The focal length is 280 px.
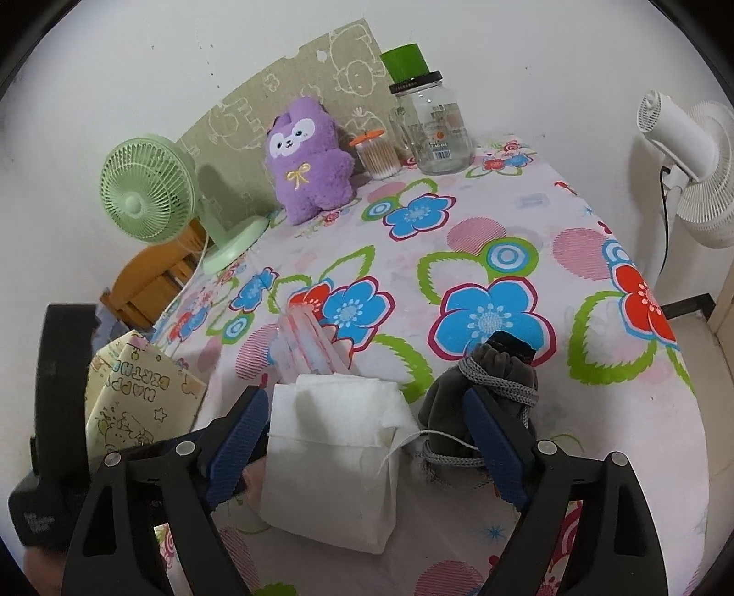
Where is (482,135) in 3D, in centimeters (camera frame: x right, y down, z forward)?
(20.8, -31.4, 39.2)

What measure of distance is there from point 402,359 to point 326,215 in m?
0.304

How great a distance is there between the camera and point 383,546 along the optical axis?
0.098m

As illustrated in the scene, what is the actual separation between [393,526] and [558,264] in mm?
196

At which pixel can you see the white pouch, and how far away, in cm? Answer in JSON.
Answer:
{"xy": [332, 451], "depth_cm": 12.2}

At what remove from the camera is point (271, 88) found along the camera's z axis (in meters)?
0.374

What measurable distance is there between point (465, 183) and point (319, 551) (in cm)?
37.1

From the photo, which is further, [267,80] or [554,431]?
[267,80]

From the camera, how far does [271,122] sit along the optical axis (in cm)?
42.7

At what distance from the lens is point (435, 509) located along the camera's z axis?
10.8cm

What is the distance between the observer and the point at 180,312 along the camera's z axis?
44.6 centimetres

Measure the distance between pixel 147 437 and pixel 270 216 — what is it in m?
0.499

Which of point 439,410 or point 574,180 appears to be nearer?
point 439,410

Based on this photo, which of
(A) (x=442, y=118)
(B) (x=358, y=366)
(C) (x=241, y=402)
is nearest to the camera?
(C) (x=241, y=402)

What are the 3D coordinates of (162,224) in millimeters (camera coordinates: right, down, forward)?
(-342, -151, 372)

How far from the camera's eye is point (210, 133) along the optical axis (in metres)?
0.443

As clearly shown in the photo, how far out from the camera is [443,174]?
0.339 metres

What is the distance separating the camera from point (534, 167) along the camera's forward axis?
0.265 meters
